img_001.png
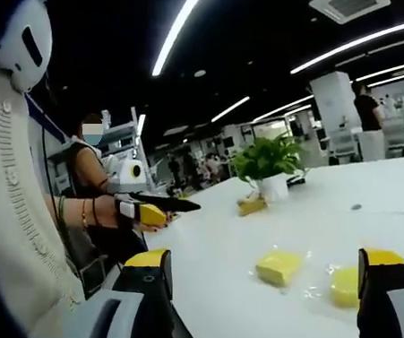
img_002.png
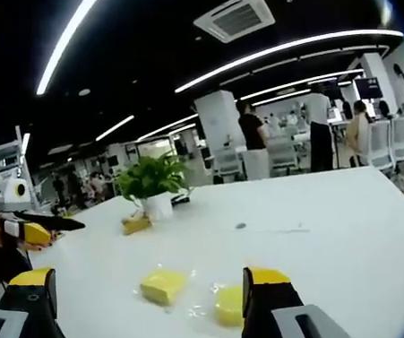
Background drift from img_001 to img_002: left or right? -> left
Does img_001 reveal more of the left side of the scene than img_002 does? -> yes
